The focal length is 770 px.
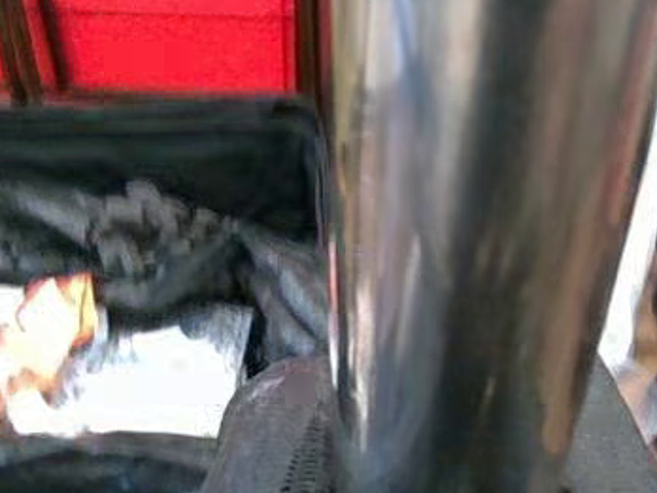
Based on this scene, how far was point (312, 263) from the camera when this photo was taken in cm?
66.1

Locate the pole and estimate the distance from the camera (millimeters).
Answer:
(467,238), 69 millimeters

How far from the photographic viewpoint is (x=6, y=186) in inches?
30.76

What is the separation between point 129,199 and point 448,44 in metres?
0.701

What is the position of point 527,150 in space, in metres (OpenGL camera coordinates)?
(0.017, 0.008, -0.065)

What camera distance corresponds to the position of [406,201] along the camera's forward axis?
0.227ft

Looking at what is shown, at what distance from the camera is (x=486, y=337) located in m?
0.073

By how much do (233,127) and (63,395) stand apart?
0.308m

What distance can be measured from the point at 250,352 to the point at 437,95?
2.214 ft

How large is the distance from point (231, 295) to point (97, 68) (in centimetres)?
46.9

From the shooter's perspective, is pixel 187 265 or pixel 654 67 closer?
pixel 654 67

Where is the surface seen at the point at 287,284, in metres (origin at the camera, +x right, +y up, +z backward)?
(-0.033, -0.032, -0.643)

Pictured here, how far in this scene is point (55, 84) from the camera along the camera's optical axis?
3.460ft

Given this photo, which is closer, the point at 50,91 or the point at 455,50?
the point at 455,50

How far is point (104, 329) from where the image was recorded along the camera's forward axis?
2.367 ft

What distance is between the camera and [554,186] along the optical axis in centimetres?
6.7

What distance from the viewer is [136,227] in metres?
0.734

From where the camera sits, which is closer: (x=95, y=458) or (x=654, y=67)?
(x=654, y=67)
